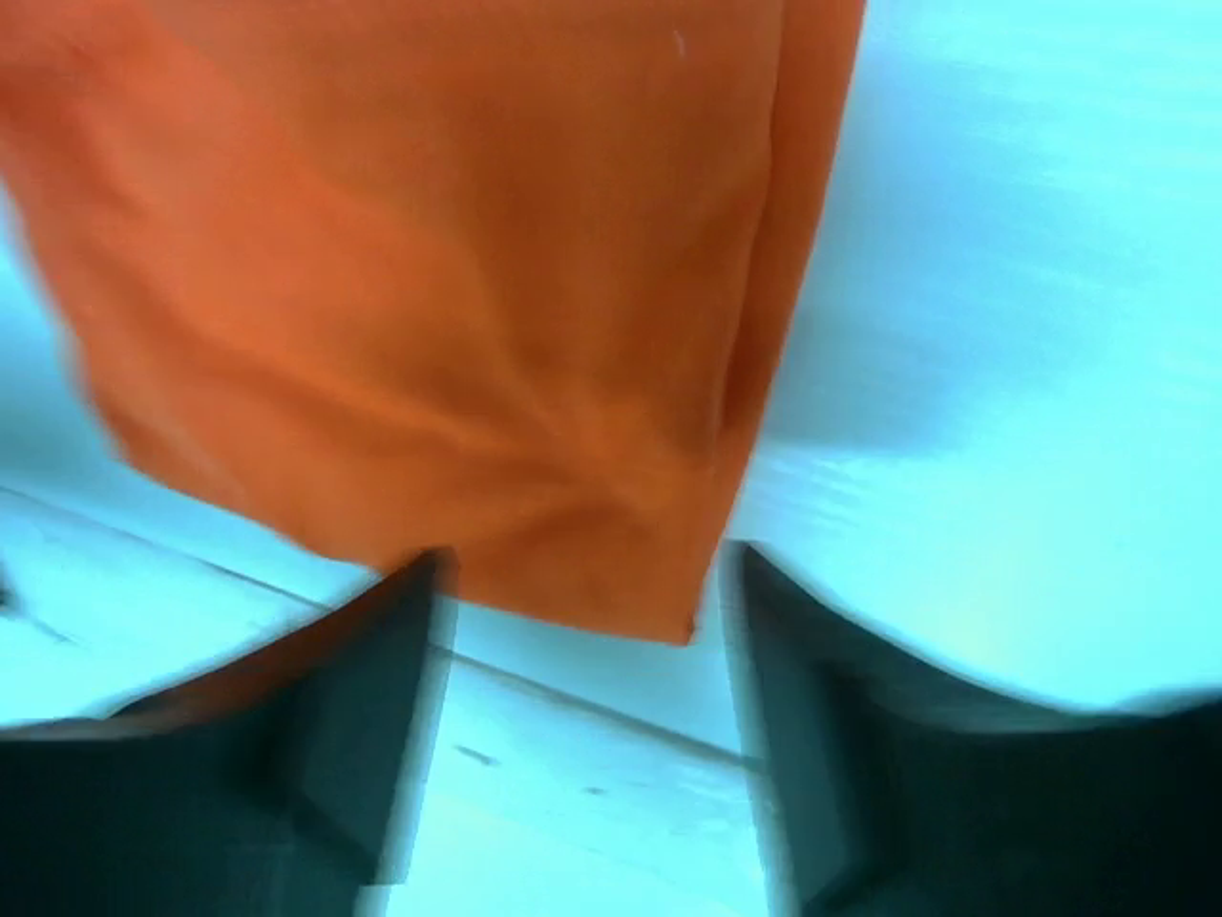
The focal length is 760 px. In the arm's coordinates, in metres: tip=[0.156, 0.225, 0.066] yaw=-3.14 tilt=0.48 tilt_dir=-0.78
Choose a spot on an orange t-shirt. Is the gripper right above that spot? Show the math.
Orange t-shirt: at (440, 289)
Where the gripper would land: (643, 475)
Gap right in the picture ≈ -0.047 m
Gap up in the picture ≈ 0.041 m
Picture right, in the arm's axes = (cos(yaw), sin(yaw)) = (cos(-3.14), sin(-3.14)) = (-1.000, -0.002)
Picture up, in the arm's axes = (-sin(yaw), cos(yaw)) = (0.002, -1.000)
Move = gap right * picture right + gap up * picture up = -0.047 * (-1.000, -0.002) + 0.041 * (0.002, -1.000) = (0.047, -0.041) m
Target = tip + move = (0.156, 0.225) + (0.047, -0.041) = (0.203, 0.184) m
Distance to move = sqrt(0.047^2 + (-0.041)^2) = 0.062 m
Lined up (within 0.02 m)? 0.062 >= 0.02, so no
